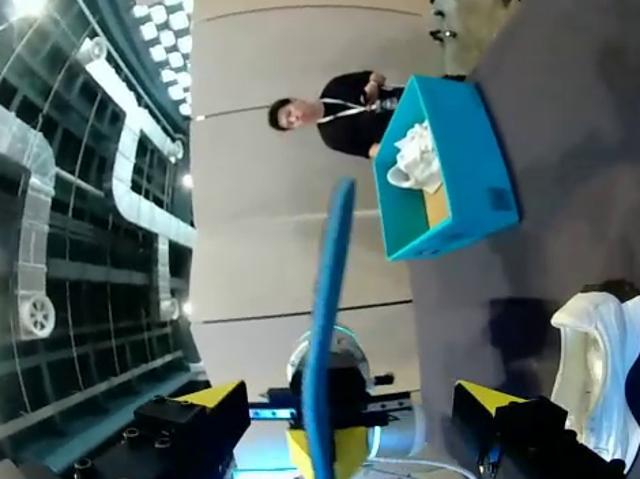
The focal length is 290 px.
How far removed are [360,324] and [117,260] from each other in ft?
15.27

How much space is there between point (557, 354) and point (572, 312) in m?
0.18

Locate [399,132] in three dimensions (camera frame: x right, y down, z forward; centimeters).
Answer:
(18.0, -25.9, 63.1)

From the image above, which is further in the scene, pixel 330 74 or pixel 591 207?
pixel 330 74

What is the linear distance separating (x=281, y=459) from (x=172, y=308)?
4.71 meters

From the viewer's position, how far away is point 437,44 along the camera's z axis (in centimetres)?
177.3

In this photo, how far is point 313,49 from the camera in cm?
174.2

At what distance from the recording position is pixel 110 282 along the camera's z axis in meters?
3.97

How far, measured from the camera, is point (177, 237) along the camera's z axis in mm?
5521

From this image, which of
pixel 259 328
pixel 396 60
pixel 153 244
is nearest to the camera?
pixel 259 328

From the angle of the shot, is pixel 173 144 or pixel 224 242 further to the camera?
pixel 173 144

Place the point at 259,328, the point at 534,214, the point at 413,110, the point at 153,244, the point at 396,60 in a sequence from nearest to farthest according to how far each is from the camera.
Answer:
the point at 534,214, the point at 413,110, the point at 259,328, the point at 396,60, the point at 153,244

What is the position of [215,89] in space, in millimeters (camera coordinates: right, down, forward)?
(-762, -1097, 1769)

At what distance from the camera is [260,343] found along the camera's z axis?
167.3 centimetres

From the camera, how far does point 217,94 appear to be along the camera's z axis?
1.78 metres

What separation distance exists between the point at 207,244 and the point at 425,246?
1.61m

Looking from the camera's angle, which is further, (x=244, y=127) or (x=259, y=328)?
(x=244, y=127)

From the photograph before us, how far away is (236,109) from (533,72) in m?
1.89

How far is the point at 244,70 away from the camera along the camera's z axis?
1.75 metres

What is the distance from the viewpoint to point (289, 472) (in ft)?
4.82

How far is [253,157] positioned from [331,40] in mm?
1035

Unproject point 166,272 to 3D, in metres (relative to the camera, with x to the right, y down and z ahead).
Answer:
(-3.116, 0.564, 5.203)

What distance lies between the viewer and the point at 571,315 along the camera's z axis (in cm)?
19.3
